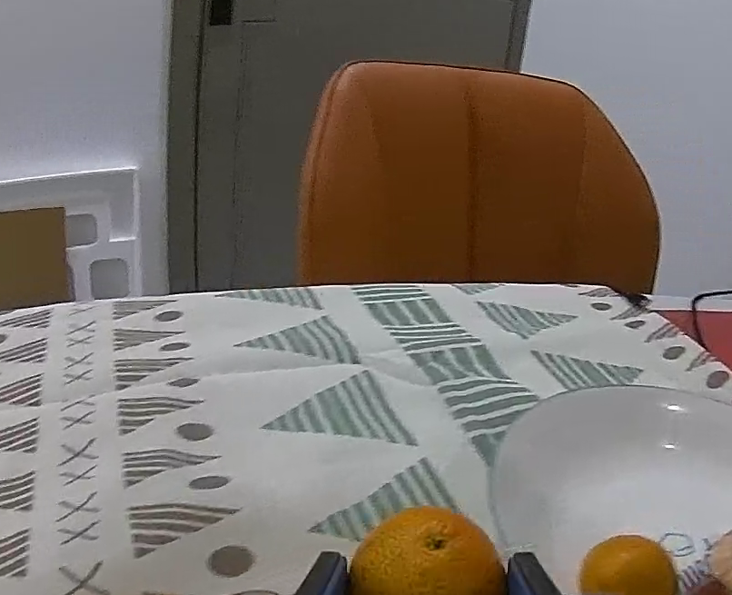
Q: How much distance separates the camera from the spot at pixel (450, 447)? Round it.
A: 34 centimetres
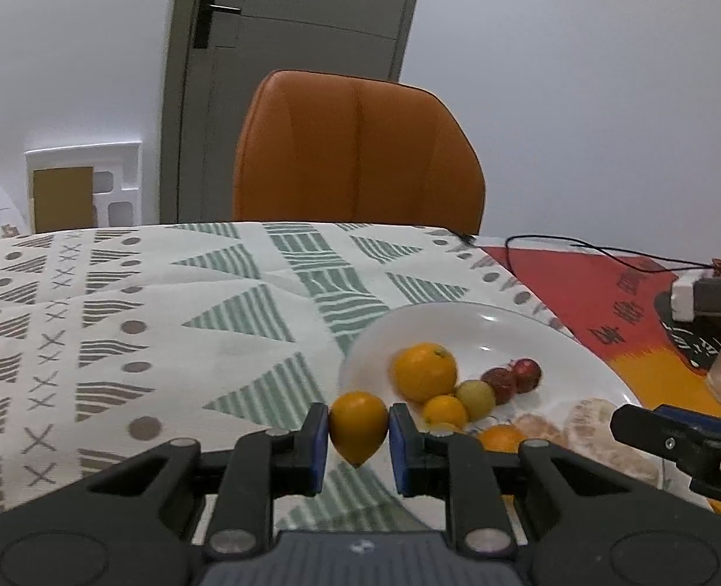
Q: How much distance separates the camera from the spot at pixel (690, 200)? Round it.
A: 65 centimetres
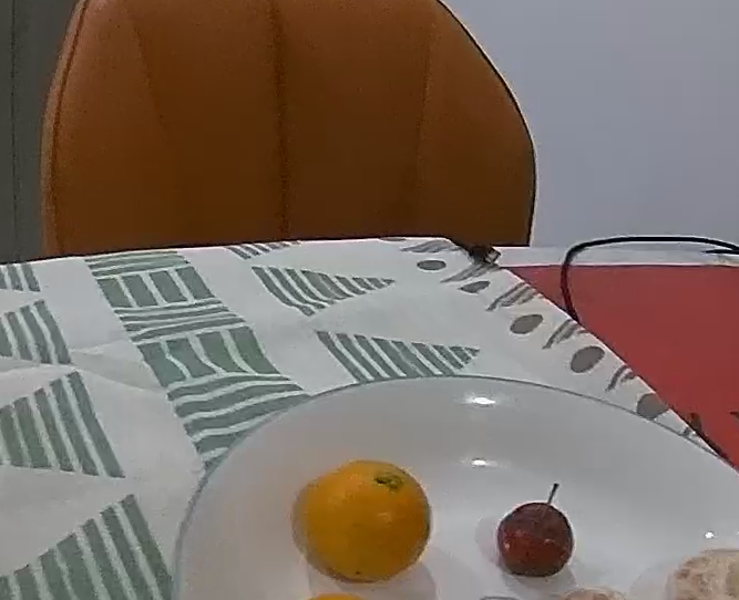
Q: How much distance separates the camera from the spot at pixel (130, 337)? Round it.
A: 37 centimetres
